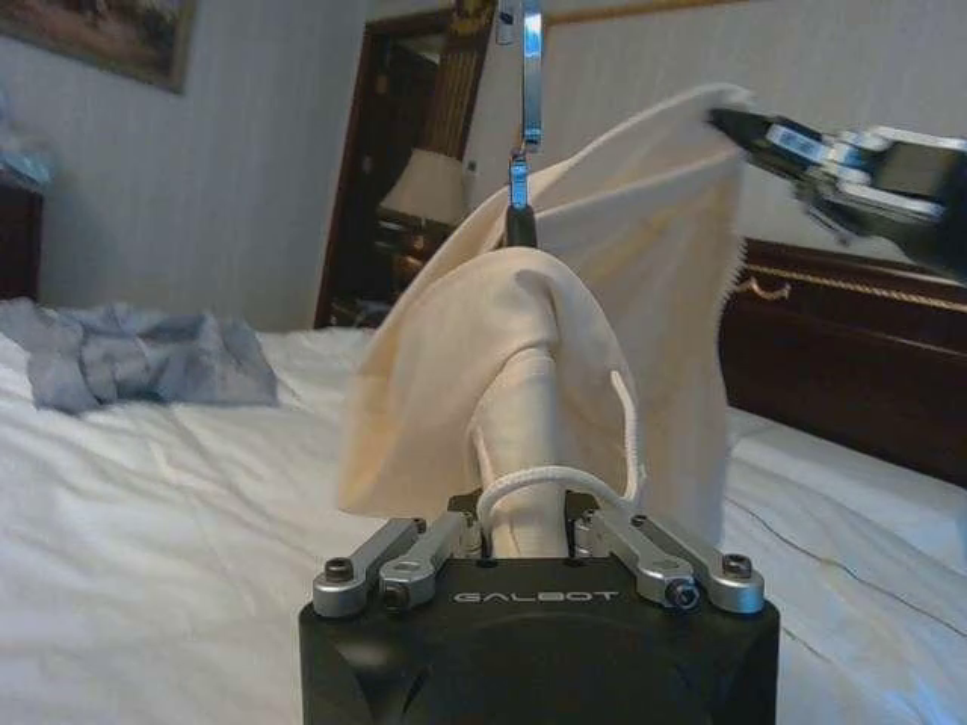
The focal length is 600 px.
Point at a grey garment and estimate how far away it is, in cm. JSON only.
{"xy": [138, 355], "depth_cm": 99.4}
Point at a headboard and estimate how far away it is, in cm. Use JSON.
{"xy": [846, 364], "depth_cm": 169.3}
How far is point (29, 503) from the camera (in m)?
0.642
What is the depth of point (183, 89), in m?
3.066
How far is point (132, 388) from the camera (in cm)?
98.8
